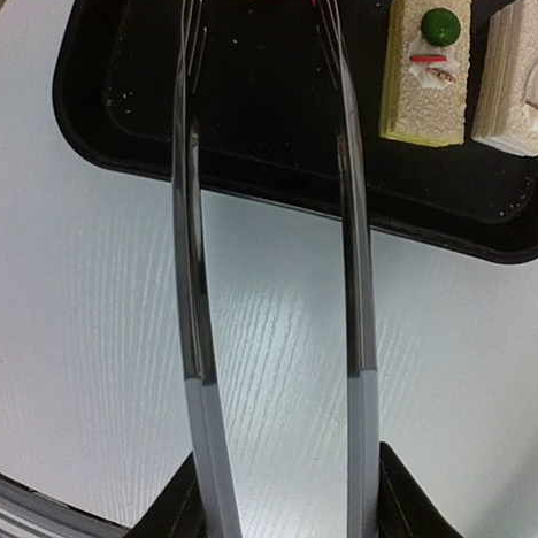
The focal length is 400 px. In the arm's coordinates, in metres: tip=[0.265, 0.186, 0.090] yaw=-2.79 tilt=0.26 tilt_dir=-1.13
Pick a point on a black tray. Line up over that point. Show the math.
Black tray: at (475, 199)
Going straight down, the gripper lands at: (296, 331)
Error right in the image ≈ 0.085 m
Error up in the image ≈ 0.063 m
Image right, in the arm's axes = (cos(yaw), sin(yaw)) = (cos(-2.79), sin(-2.79)) = (-0.939, -0.344)
Image up, in the arm's axes = (-sin(yaw), cos(yaw)) = (0.344, -0.939)
Move = error right × image right + error up × image up = 0.085 × (-0.939, -0.344) + 0.063 × (0.344, -0.939) = (-0.058, -0.088) m
New position = tip + move = (0.265, 0.186) + (-0.058, -0.088) = (0.207, 0.098) m
Length of the move = √((-0.058)² + (-0.088)²) = 0.105 m
Lined up before the move (within 0.02 m)? 0.105 ≥ 0.02, so no
